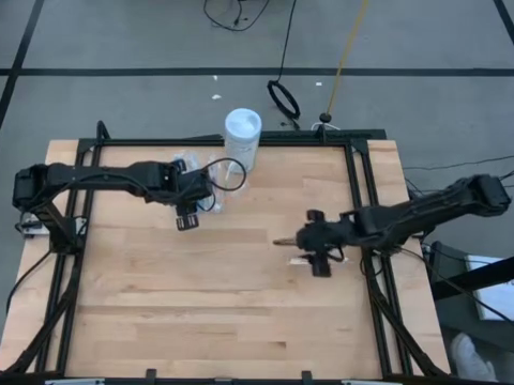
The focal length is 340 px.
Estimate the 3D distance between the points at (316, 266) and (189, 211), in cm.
34.9
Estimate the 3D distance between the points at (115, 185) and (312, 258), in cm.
52.6
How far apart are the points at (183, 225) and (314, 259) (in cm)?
34.9
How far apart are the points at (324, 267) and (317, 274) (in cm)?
3.2
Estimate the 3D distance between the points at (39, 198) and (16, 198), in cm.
4.8
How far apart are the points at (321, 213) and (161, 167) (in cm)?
46.7
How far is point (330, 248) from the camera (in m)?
0.850
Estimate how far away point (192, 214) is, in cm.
86.1
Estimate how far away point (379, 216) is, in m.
0.752
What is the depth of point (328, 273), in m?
0.862
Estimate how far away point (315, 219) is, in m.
0.906
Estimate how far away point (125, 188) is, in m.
0.716
